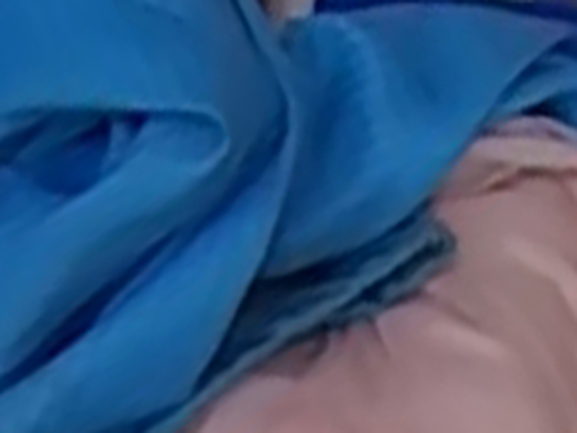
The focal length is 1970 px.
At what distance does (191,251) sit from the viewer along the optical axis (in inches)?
18.32

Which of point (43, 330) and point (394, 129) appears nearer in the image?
point (43, 330)

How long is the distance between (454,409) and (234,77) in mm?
98

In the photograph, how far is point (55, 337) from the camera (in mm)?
468

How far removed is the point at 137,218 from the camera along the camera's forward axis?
0.45 metres

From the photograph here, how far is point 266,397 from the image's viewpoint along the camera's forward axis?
48.9cm

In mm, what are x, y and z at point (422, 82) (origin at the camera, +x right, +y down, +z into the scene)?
(37, -37, 541)

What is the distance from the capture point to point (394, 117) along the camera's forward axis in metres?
0.54

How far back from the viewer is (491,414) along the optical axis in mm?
486

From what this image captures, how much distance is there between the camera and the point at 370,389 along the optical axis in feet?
1.58

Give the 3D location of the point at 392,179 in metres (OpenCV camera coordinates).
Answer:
(0.028, -0.010, 0.538)

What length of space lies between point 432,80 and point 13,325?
0.14 m

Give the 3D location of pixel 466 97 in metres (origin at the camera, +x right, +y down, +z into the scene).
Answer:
(0.049, -0.033, 0.545)

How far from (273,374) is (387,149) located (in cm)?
7.9

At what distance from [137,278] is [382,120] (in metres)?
0.10

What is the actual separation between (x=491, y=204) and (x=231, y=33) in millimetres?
117

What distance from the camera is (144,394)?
47.1 cm

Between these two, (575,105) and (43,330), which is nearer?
(43,330)

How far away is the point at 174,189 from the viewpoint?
443mm

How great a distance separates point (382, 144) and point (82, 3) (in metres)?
0.10
